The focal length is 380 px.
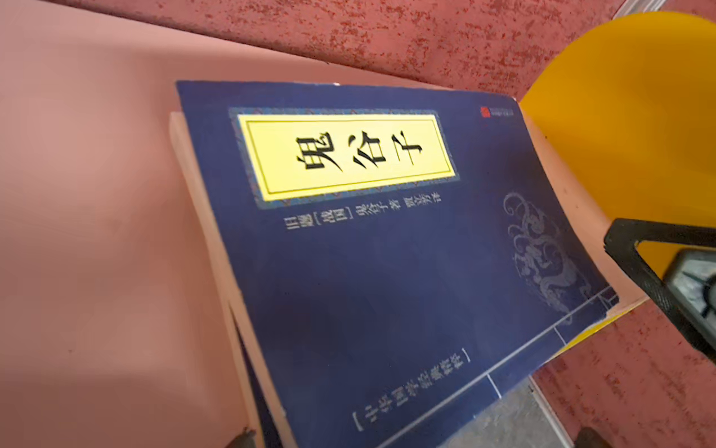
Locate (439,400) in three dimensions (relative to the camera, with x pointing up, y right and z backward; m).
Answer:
(-0.053, 0.026, -0.117)

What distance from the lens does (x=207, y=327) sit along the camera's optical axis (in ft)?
0.41

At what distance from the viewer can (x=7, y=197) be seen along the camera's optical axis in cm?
12.7

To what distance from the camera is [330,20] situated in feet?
1.11

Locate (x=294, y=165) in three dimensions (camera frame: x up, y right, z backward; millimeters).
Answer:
(19, -21, -140)

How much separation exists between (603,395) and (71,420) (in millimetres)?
785

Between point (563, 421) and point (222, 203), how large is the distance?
0.83m

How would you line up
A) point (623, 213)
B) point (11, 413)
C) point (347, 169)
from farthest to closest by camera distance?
point (623, 213)
point (347, 169)
point (11, 413)

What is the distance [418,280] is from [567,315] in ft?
0.27

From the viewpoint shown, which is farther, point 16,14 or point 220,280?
point 16,14

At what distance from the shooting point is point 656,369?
553 mm

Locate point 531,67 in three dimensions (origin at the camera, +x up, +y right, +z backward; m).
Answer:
(0.216, 0.258, -0.532)

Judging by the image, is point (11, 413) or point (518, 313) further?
point (518, 313)

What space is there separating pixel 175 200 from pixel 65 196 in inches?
1.15

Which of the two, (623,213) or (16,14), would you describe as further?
(623,213)

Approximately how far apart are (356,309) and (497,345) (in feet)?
0.20

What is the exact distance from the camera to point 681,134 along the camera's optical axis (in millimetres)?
241

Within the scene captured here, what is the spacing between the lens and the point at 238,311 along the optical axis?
0.11m

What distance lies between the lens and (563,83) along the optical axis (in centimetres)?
31.6

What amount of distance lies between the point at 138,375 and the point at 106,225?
48mm

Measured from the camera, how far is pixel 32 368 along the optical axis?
0.10 metres

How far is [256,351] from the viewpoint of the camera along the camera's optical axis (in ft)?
0.35

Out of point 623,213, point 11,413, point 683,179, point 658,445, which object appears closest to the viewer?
point 11,413
